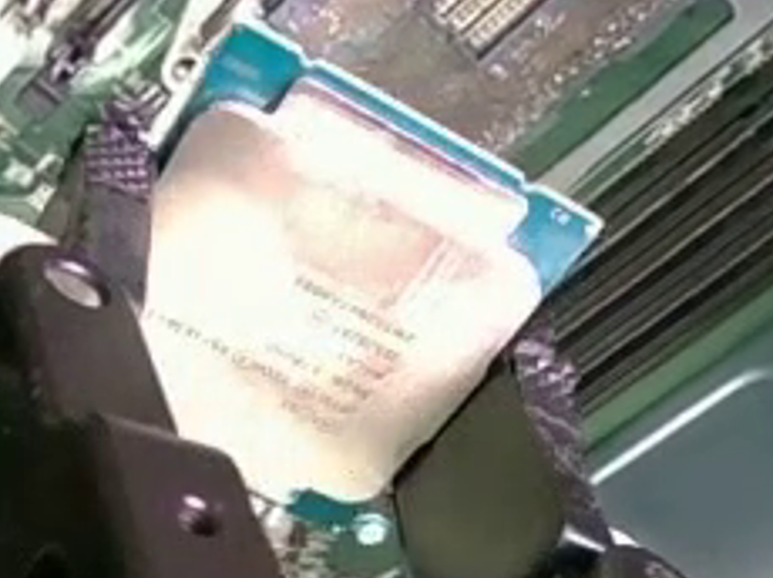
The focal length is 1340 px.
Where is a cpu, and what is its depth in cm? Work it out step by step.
Location: (371, 260)
Opposite edges: (153, 189), (476, 382)
Span in pixels = √((476 - 153)² + (382 - 189)²) = 376 px
Real span ≈ 4.2 cm
Depth = focal length · real span / span in pixels = 1340 · 4.2 / 376 = 15.0 cm
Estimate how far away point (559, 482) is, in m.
0.134
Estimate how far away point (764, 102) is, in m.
0.235
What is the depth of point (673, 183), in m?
0.245
